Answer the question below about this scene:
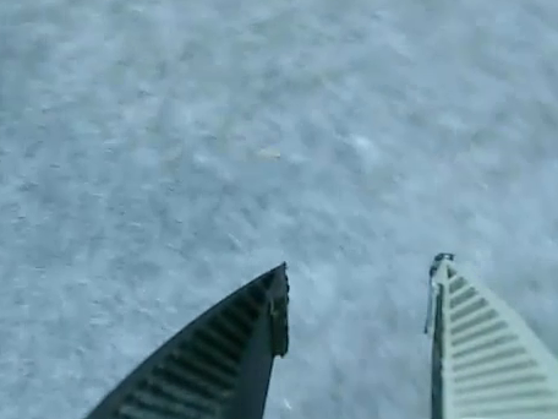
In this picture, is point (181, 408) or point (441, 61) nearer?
point (181, 408)

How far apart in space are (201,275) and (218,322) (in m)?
0.063

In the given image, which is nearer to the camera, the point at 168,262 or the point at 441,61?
the point at 441,61

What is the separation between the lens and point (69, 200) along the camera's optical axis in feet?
0.562

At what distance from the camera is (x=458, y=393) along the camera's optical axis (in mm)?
84

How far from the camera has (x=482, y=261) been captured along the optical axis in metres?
0.148

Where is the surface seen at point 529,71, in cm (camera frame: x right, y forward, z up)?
(6.0, 12.8, 3.3)

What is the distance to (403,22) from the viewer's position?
131 mm

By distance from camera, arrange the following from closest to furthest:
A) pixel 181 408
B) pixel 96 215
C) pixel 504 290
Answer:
pixel 181 408, pixel 504 290, pixel 96 215

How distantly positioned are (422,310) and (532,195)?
45 millimetres

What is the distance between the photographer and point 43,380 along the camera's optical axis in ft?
0.655

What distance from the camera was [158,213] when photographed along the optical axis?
166 mm

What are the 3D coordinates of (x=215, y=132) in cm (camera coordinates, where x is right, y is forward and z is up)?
(-1.7, 15.2, 2.1)

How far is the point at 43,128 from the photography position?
16.4 cm

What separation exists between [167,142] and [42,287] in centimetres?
6.9

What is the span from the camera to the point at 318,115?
14.4 centimetres

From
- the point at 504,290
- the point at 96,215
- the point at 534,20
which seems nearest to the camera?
the point at 534,20

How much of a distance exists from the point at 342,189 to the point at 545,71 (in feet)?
0.190

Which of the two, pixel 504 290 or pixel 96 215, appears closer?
pixel 504 290

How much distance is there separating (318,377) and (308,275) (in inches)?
1.43

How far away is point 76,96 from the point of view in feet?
0.519

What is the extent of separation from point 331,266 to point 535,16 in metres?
0.083

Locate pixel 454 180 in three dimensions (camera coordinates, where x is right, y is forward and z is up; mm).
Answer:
(46, 142, 8)
